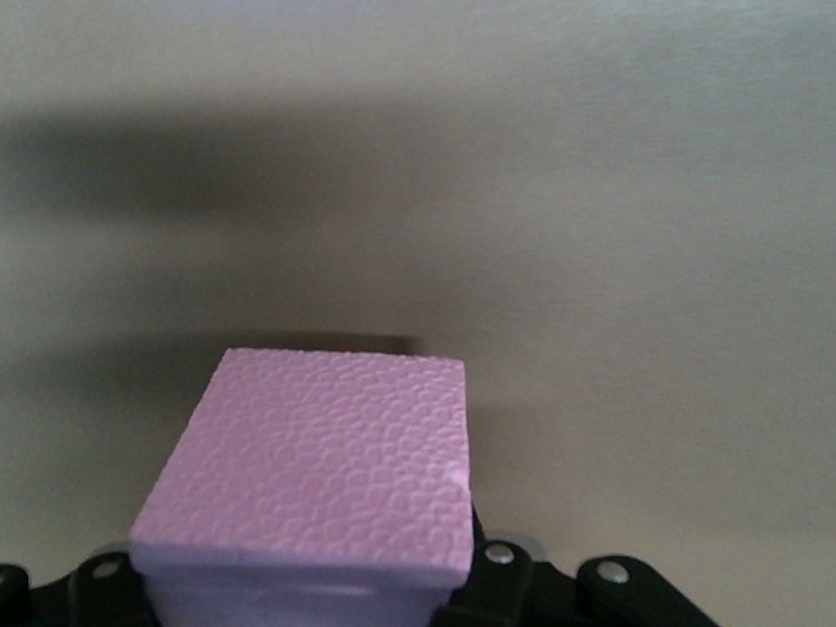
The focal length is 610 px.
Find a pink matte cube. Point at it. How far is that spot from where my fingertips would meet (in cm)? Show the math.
Where the fingertips would meet: pixel (332, 497), depth ≈ 16.4 cm
Pink matte cube: pixel (303, 523), depth ≈ 10.6 cm
Ahead = object depth - fingertip depth = 10.6 - 16.4 = -5.8 cm
Right of the fingertips ≈ -0.1 cm
Down from the fingertips ≈ -1.6 cm
Distance = √(ahead² + right² + down²) = √((-5.8)² + (-0.1)² + (-1.6)²) = 6.0 cm
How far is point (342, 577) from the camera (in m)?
0.101
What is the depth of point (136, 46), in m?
0.159
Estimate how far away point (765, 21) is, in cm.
13.9
